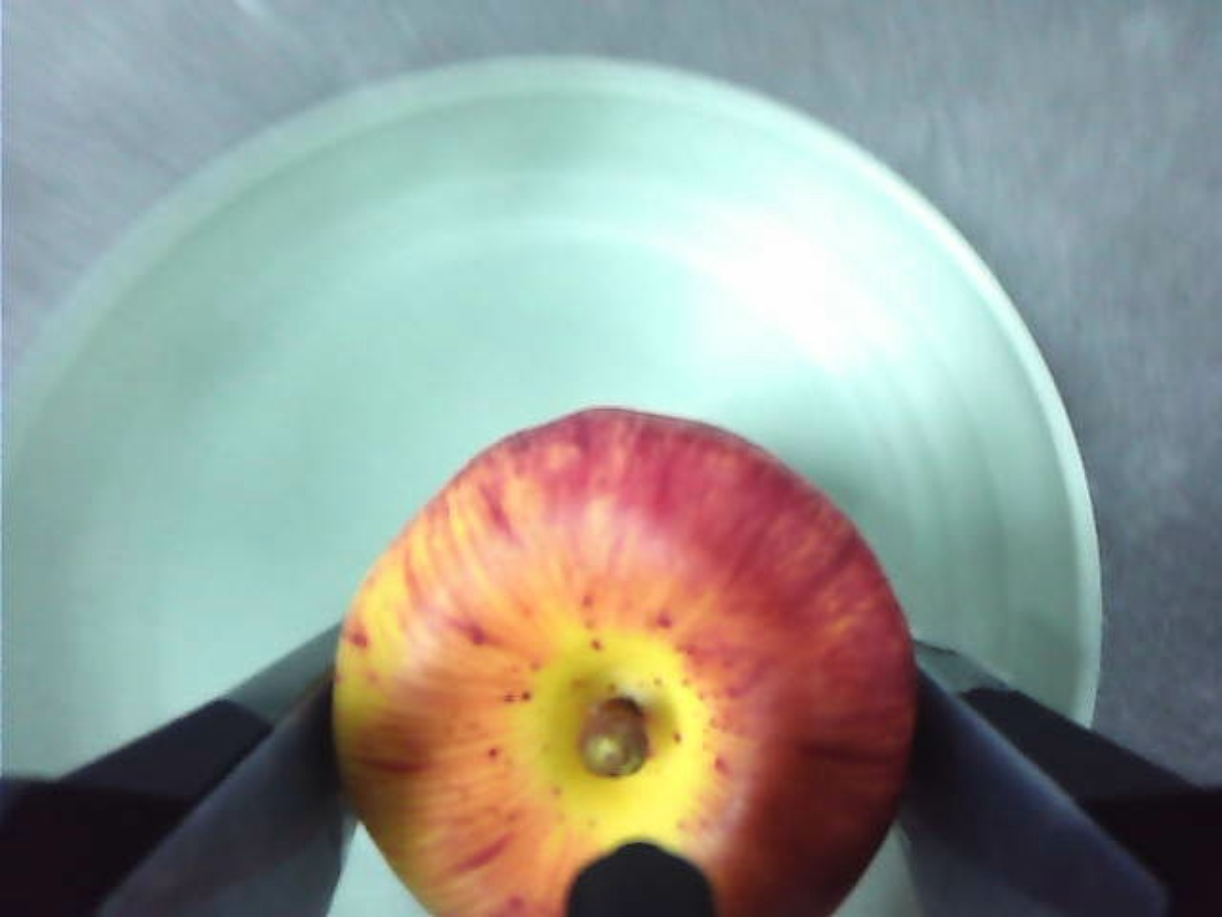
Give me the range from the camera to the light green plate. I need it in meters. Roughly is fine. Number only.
0.19
